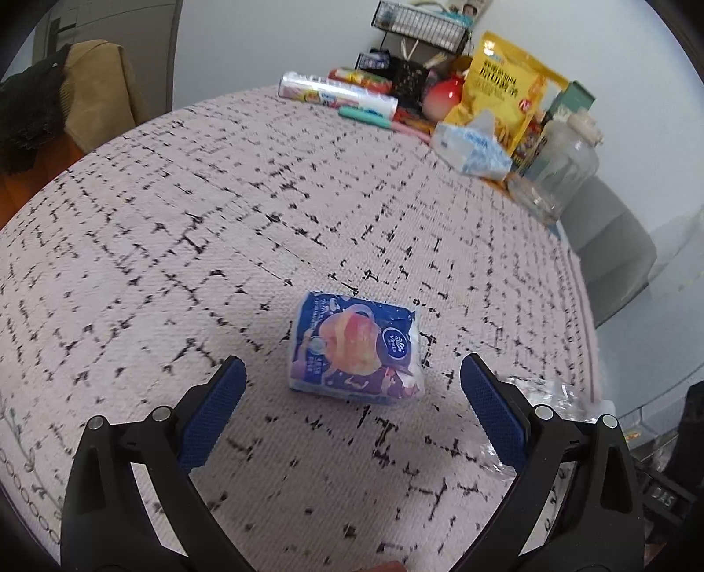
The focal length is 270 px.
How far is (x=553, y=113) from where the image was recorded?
0.505 metres

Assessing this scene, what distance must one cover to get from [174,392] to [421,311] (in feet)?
0.539

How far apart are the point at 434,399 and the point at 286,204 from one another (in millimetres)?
182

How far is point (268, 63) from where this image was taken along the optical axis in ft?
2.658

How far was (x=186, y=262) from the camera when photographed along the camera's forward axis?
6.05 inches

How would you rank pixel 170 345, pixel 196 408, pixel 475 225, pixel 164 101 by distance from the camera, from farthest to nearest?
1. pixel 164 101
2. pixel 475 225
3. pixel 170 345
4. pixel 196 408

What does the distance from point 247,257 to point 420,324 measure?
12.5 cm

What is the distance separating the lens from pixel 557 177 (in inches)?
13.30

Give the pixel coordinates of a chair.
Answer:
[97, 88]

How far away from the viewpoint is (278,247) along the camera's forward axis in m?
0.183

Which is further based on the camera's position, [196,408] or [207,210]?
[207,210]

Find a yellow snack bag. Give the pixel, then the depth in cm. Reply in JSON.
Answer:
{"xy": [506, 84], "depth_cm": 38.4}

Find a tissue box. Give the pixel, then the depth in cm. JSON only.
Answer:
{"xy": [471, 149], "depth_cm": 33.8}

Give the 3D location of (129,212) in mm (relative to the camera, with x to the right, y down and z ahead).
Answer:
(-180, -56, 159)

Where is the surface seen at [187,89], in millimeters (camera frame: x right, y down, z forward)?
(-923, -1084, 1018)

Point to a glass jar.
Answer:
(559, 171)

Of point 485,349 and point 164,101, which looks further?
point 164,101

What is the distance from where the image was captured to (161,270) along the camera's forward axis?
0.473 ft

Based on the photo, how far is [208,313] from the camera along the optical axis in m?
0.140

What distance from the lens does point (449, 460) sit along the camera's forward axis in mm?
126

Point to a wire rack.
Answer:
[418, 21]

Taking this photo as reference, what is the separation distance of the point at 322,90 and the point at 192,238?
0.350 meters

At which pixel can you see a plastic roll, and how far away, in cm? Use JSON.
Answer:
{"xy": [339, 93], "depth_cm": 36.6}
